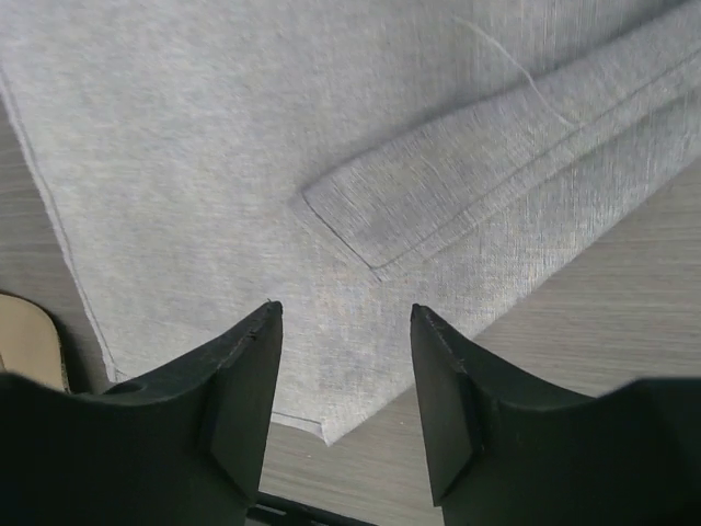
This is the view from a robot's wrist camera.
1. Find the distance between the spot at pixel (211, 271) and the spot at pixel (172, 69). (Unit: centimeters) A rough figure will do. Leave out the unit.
13
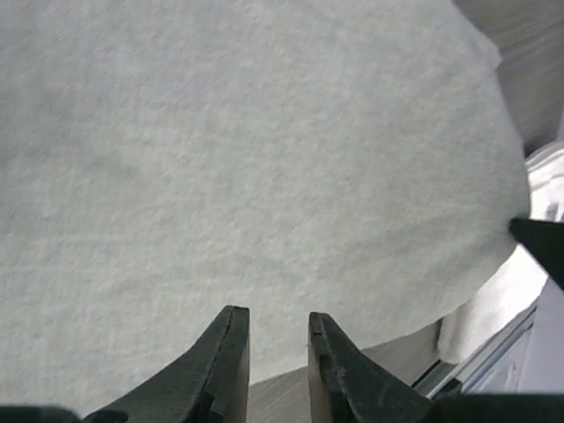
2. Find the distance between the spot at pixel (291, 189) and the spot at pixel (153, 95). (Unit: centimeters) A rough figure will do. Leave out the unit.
10
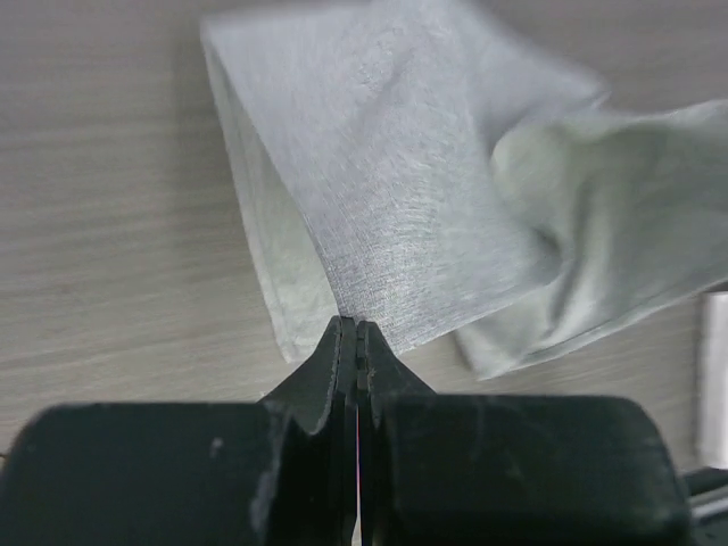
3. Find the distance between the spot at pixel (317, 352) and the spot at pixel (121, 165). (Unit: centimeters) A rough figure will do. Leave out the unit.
27
